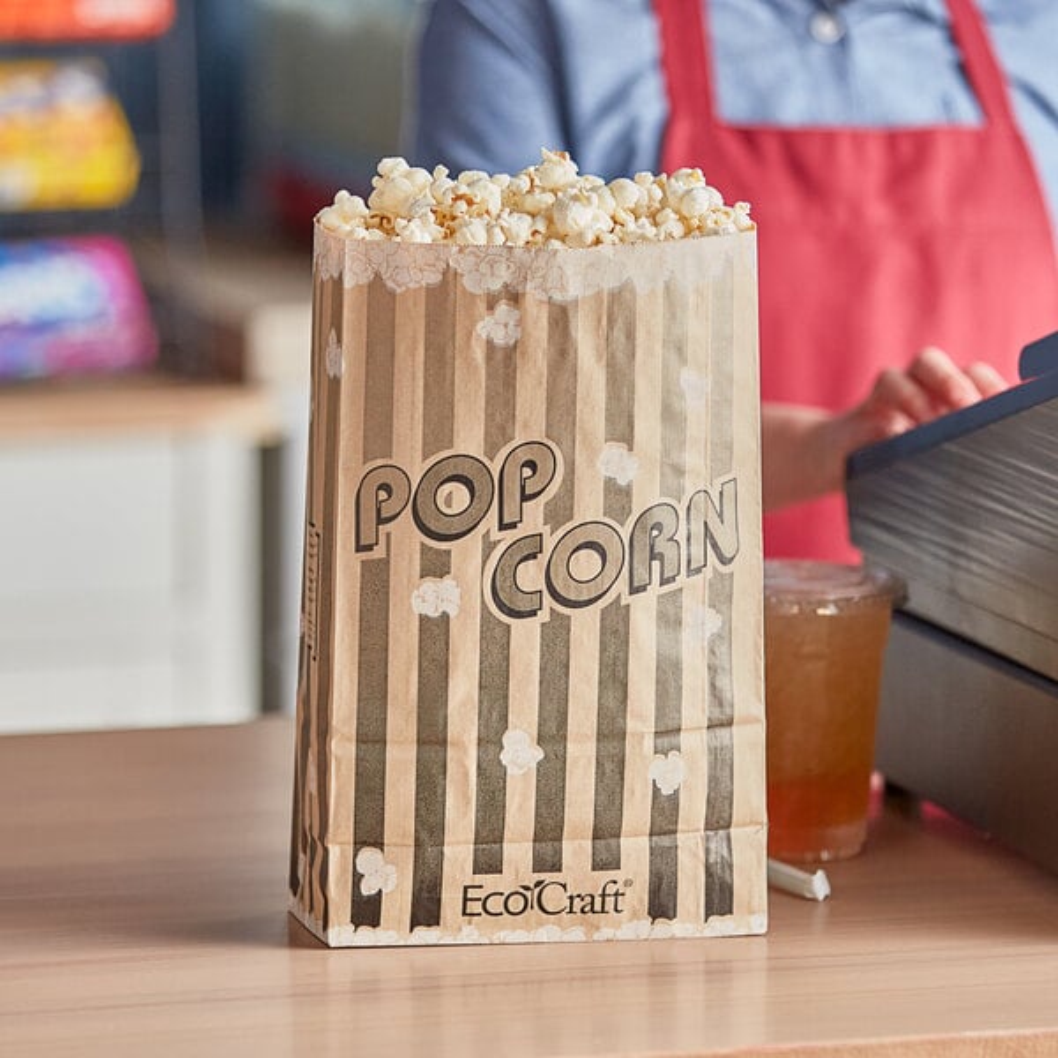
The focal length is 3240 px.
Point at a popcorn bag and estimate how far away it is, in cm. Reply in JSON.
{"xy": [533, 591], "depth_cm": 105.4}
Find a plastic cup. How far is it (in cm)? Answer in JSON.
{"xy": [824, 700], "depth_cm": 116.2}
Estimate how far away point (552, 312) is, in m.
1.040
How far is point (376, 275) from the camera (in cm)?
104.1
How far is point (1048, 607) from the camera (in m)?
1.140
